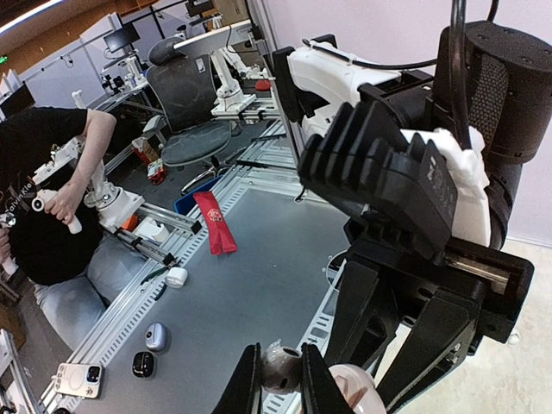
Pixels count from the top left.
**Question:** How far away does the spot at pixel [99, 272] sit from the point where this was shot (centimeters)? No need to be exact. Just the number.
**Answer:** 78

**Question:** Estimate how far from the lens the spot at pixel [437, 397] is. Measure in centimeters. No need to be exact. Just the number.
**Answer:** 32

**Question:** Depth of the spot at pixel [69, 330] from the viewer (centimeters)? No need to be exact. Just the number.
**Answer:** 66

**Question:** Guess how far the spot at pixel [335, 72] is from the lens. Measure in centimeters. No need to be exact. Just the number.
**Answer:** 27

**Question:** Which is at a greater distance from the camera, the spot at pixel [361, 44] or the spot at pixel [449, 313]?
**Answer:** spot at pixel [361, 44]

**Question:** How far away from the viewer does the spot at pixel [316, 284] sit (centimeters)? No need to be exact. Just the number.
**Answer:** 53

